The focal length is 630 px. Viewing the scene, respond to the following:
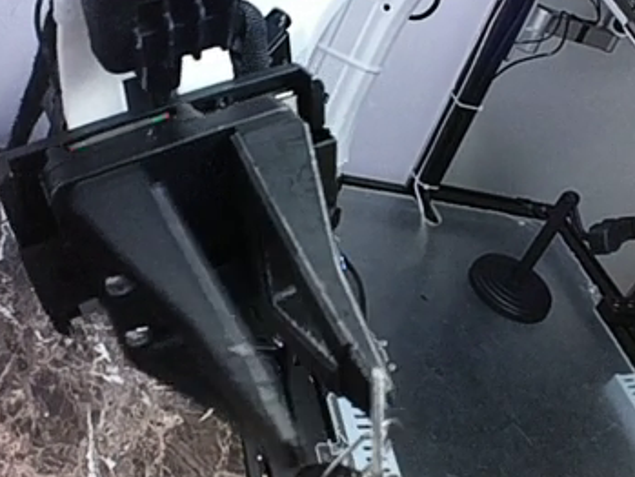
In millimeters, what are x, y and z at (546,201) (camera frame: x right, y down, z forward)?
(416, -64, 1082)

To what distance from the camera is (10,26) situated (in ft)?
2.02

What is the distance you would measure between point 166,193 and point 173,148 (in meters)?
0.01

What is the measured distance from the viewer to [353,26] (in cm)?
45.0

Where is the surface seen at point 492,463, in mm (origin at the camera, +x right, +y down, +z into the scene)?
(153, 205, 524)

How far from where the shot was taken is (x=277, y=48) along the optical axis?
0.947ft

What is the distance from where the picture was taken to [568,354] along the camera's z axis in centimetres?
68.9

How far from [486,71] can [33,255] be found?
687 millimetres

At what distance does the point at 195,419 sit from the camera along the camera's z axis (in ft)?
1.55

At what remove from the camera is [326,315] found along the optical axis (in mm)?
134

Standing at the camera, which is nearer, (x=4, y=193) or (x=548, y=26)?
(x=4, y=193)

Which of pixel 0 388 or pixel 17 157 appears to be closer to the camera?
pixel 17 157

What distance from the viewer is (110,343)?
500 mm

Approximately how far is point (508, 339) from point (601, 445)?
0.525 feet

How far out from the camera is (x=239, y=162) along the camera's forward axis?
0.17m

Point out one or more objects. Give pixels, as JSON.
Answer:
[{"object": "silvery key", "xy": [384, 423]}]

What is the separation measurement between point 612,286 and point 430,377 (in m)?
0.42
